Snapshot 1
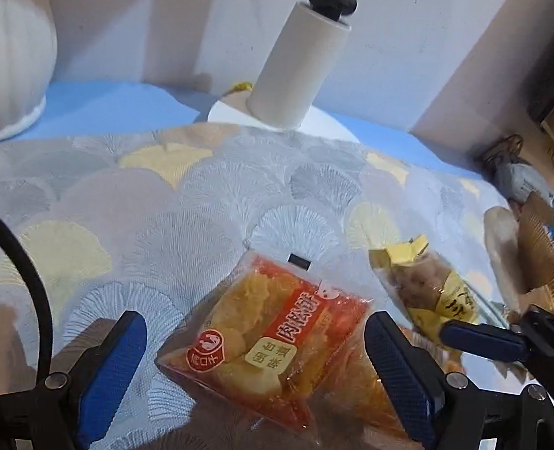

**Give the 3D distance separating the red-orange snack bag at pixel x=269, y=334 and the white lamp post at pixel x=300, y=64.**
7.2 in

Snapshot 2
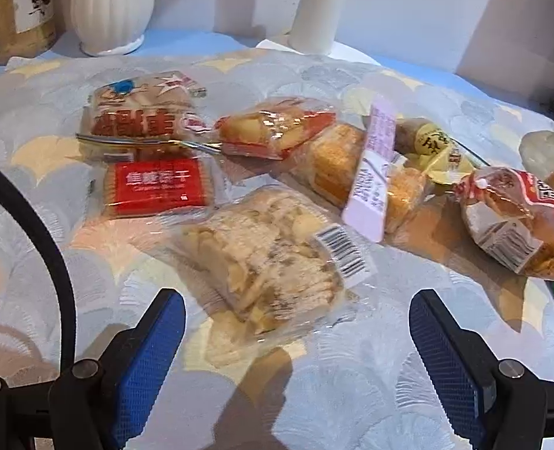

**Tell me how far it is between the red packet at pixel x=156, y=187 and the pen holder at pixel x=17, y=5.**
11.5 in

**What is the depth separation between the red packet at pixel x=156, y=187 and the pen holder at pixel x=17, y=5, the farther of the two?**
2.1 in

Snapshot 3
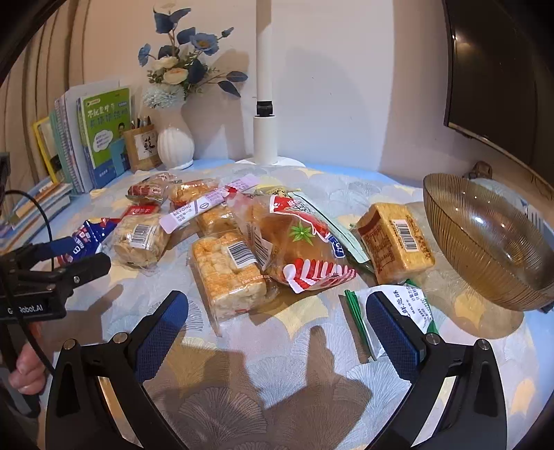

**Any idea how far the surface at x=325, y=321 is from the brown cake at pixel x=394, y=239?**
3.5 in

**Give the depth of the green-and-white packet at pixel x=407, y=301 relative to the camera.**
5.7 in

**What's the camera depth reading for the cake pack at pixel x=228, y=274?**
6.1 in

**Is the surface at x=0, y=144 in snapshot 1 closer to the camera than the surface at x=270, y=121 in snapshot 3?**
yes

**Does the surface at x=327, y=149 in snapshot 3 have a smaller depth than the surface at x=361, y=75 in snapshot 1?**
no

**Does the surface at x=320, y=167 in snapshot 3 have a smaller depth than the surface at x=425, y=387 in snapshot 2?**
no

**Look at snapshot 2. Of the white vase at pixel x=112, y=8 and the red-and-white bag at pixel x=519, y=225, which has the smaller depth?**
the red-and-white bag

